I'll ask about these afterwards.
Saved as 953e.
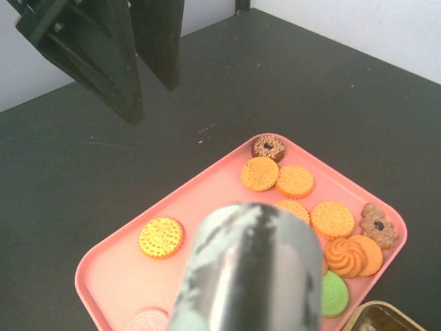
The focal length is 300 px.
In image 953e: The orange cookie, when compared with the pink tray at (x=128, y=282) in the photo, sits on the right.
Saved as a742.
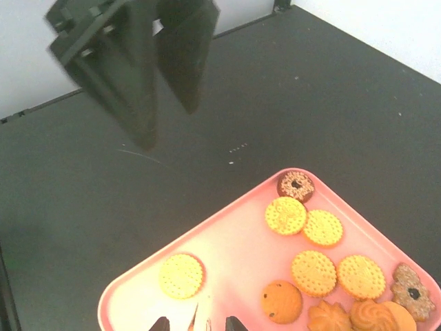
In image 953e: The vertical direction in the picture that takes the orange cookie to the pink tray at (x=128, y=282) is down.
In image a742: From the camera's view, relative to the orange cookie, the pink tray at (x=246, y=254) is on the left.
